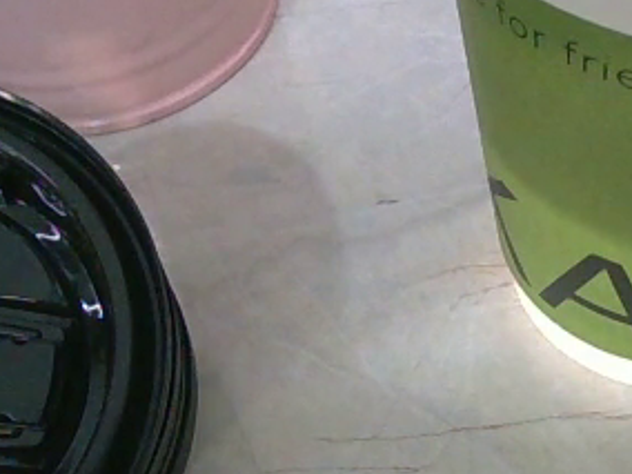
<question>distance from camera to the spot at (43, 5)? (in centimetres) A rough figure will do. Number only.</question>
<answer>20</answer>
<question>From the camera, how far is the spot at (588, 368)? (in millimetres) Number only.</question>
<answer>169</answer>
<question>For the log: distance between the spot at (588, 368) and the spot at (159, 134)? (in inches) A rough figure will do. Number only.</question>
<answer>5</answer>
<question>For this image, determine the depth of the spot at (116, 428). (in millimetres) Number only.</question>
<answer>129</answer>
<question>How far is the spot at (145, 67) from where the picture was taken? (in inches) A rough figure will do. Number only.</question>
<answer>9</answer>
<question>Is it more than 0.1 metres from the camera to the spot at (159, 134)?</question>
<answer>yep</answer>
